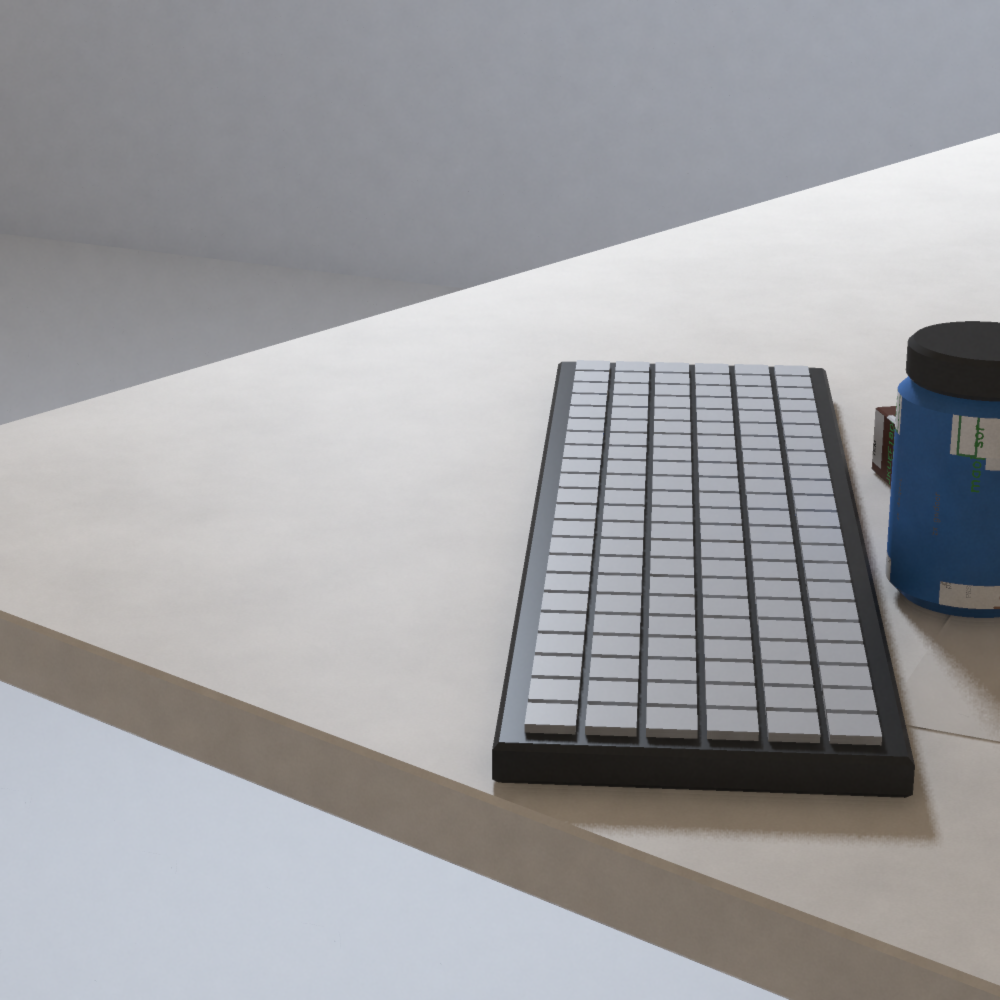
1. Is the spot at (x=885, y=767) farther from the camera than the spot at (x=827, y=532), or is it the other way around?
The spot at (x=827, y=532).
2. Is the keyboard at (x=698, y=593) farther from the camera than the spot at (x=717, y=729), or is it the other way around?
The keyboard at (x=698, y=593).
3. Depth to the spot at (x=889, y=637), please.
~32.5 inches.
